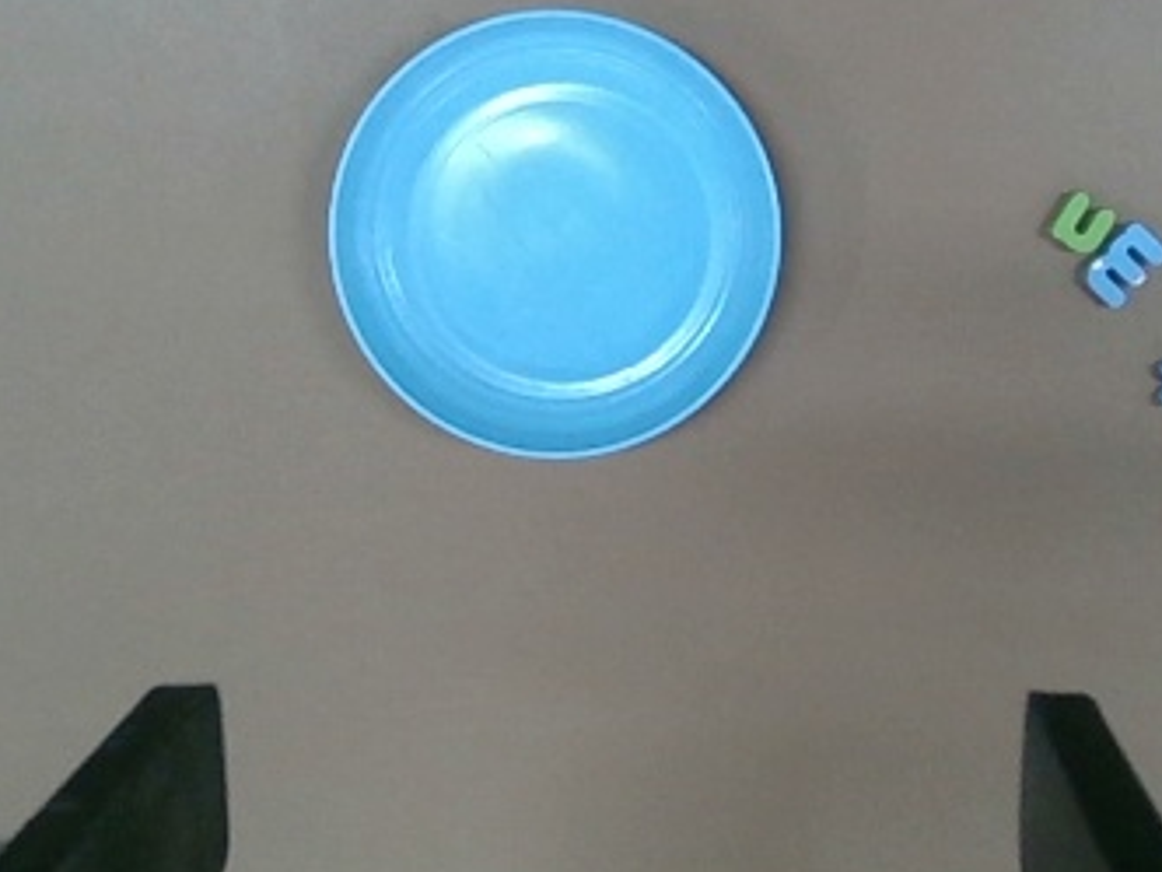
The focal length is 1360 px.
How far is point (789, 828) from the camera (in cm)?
66.3
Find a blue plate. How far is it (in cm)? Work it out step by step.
Location: (551, 197)
Edges: (330, 234), (778, 234)
Size in the image = 778 - 330 = 448 px
Real size ~ 19.8 cm
Distance = focal length * real size / size in the image = 1360 * 19.8 / 448 = 60.1 cm
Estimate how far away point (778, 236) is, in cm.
60.1
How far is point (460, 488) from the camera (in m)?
0.637
